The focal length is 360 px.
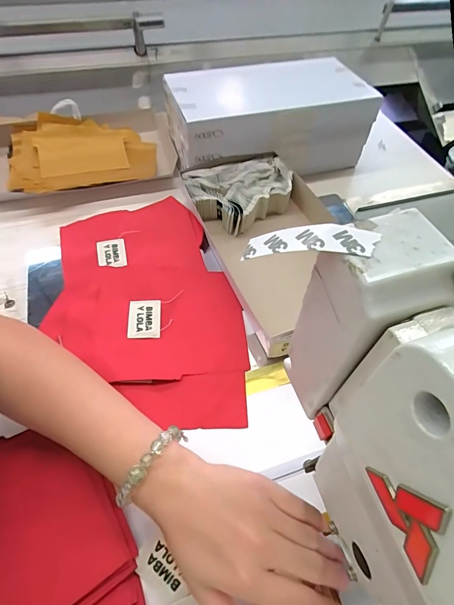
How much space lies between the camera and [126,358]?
373 millimetres

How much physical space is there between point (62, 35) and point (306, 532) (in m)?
1.17

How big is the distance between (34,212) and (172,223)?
0.743 feet

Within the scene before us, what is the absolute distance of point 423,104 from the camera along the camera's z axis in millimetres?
1181

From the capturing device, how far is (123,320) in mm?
400

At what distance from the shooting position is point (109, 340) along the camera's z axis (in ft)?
1.26

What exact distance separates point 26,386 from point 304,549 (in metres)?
0.23

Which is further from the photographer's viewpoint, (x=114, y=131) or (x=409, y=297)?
(x=114, y=131)

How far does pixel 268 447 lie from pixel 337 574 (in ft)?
0.35

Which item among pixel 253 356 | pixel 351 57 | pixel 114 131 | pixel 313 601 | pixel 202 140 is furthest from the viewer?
pixel 351 57

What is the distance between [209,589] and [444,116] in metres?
1.42

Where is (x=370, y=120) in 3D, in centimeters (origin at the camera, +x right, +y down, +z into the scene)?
(23.2, -29.3, 57.4)

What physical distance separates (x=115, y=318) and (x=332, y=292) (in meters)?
0.30

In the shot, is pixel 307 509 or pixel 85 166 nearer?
pixel 307 509

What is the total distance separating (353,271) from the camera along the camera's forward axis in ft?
0.46

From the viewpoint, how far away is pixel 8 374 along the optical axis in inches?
10.60

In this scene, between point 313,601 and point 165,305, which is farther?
point 165,305

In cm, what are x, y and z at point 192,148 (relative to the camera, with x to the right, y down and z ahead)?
(-5.2, -22.8, 53.0)

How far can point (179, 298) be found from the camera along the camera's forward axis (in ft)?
1.41

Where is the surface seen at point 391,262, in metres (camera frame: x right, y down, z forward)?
(0.064, -0.016, 0.140)

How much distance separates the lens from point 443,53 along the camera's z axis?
1.28m

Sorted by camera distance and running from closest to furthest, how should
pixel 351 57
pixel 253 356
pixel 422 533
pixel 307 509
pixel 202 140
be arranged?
pixel 422 533 → pixel 307 509 → pixel 253 356 → pixel 202 140 → pixel 351 57

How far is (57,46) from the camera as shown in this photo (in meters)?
0.93
